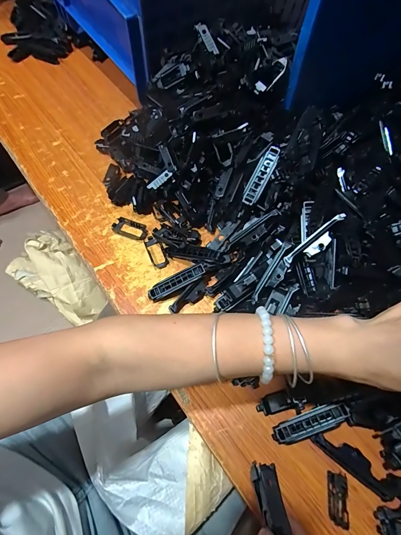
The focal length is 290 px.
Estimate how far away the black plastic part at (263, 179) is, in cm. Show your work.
Endpoints: (276, 147), (246, 204)
Real size ≈ 7.8 cm
Size in pixels = √((276 - 246)² + (204 - 147)²) = 64 px
Distance from the camera = focal length × real size / size in pixels = 290 × 7.8 / 64 = 35.3 cm
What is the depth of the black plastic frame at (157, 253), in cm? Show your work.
Endpoints: (149, 236), (162, 268)
Real size ≈ 4.7 cm
Size in pixels = √((162 - 149)² + (268 - 236)²) = 35 px
Distance from the camera = focal length × real size / size in pixels = 290 × 4.7 / 35 = 38.9 cm
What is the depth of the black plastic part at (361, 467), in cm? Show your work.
Endpoints: (311, 437), (400, 496)
Real size ≈ 10.5 cm
Size in pixels = √((400 - 311)² + (496 - 437)²) = 107 px
Distance from the camera = focal length × real size / size in pixels = 290 × 10.5 / 107 = 28.5 cm
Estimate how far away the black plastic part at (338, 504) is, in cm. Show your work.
Endpoints: (337, 473), (338, 526)
Real size ≈ 5.0 cm
Size in pixels = √((338 - 337)² + (526 - 473)²) = 53 px
Distance from the camera = focal length × real size / size in pixels = 290 × 5.0 / 53 = 27.4 cm
